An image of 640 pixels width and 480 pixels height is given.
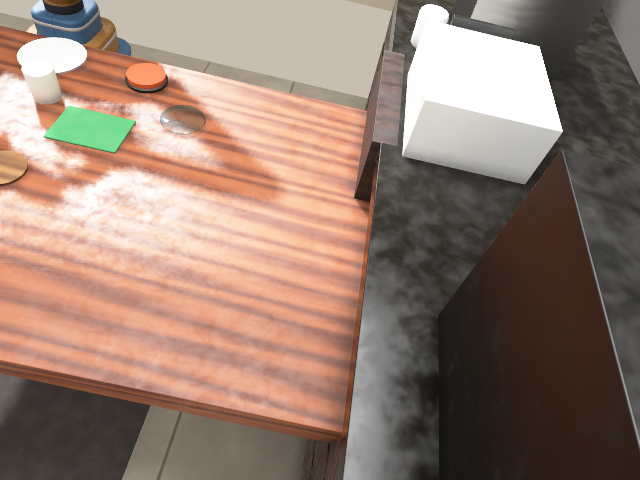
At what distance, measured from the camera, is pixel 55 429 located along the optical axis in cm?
141.7

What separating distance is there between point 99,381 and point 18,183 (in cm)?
52.9

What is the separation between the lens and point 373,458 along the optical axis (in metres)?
0.628

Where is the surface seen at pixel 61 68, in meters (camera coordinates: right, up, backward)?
(-0.720, 0.478, -1.295)

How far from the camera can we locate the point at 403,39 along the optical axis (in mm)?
1336

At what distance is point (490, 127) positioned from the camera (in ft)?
3.045

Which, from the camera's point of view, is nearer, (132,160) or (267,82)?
(132,160)

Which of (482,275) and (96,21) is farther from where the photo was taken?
(96,21)

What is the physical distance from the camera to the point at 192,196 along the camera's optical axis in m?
1.104

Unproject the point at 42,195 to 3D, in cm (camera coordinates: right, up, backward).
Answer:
(-61.9, 9.9, -103.7)

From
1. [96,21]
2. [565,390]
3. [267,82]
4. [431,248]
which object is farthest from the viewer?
[267,82]

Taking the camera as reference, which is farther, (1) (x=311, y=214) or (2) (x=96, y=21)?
(2) (x=96, y=21)

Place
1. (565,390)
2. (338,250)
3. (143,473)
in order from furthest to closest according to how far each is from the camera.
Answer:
(143,473) > (338,250) > (565,390)

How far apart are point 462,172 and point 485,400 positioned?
59.7cm

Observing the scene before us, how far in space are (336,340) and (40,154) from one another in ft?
2.715

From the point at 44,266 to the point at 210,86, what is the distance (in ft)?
2.319

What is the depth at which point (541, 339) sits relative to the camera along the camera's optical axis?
1.481ft

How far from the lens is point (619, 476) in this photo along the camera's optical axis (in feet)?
1.041

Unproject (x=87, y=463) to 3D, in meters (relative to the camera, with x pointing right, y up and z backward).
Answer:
(-0.688, -0.662, -1.376)

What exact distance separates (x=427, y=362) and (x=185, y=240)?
1.915ft

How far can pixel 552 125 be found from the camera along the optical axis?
91.7cm

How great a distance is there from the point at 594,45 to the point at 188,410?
1.618 meters

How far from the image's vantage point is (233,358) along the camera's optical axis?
0.879 metres
